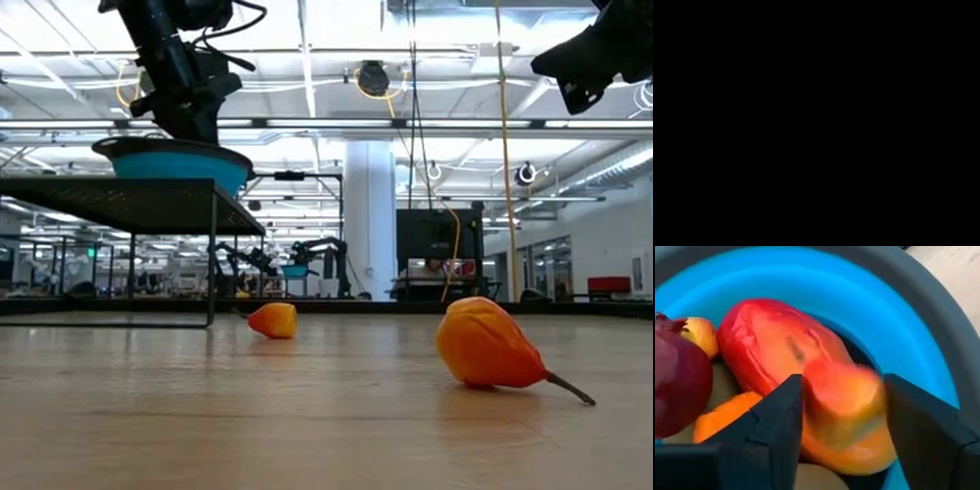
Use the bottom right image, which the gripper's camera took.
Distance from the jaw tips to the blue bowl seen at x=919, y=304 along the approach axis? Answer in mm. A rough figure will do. About 25 mm.
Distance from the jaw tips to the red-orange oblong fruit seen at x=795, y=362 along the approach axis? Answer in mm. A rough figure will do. About 26 mm.
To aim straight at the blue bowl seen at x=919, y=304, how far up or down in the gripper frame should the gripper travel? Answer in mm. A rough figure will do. Move 25 mm up.
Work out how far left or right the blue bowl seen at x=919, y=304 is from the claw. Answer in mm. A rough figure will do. It's 35 mm right.
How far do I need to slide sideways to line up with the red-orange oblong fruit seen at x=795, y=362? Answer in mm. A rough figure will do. That's 19 mm left.
